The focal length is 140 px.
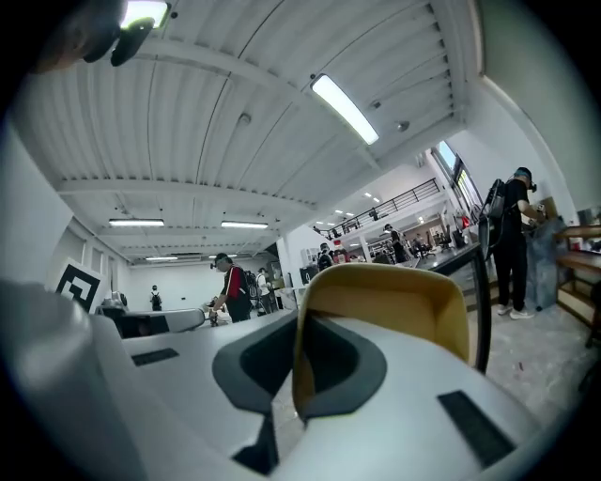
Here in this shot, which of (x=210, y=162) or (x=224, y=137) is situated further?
(x=210, y=162)

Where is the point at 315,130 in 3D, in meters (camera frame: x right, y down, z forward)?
(0.185, -1.500, 1.645)

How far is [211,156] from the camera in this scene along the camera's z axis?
5.228 ft

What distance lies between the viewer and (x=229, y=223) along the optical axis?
9.632 ft

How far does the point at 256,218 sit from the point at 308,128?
265.2cm

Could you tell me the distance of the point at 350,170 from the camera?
2.671 meters

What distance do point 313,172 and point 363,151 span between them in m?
0.972

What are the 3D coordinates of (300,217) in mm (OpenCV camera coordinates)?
(-42, -673, 4178)

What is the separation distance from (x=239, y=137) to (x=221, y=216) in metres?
2.170

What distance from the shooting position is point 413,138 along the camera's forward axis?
185.5 centimetres

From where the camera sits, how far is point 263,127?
4.722ft

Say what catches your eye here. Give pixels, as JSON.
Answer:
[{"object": "container", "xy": [398, 299]}]

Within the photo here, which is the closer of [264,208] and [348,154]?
[348,154]

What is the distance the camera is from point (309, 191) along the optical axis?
10.262ft

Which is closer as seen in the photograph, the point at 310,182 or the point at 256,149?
the point at 256,149

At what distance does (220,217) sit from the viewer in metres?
3.164

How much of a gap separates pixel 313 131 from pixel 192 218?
3.126 m

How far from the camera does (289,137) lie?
5.546 feet
